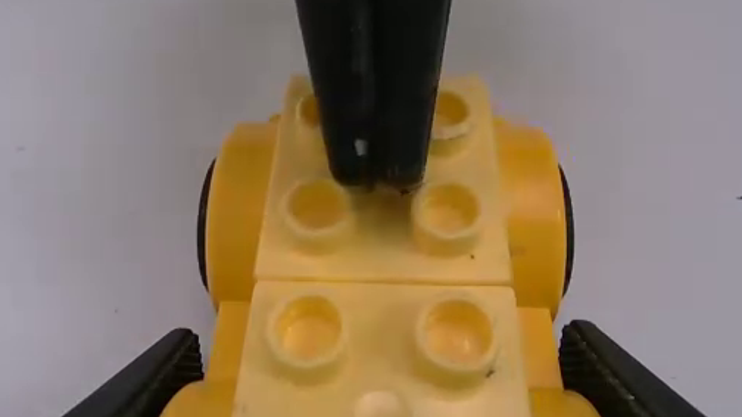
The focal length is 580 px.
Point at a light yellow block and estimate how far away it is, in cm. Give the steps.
Position in the image: (379, 388)
Edges: (237, 389), (524, 389)
Apparent span = 524 - 237 = 287 px
Physical span ≈ 3.1 cm
Depth = focal length × physical span / apparent span = 580 × 3.1 / 287 = 6.3 cm
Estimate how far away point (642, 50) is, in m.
0.160
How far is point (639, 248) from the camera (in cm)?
12.0
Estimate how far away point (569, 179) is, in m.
0.131
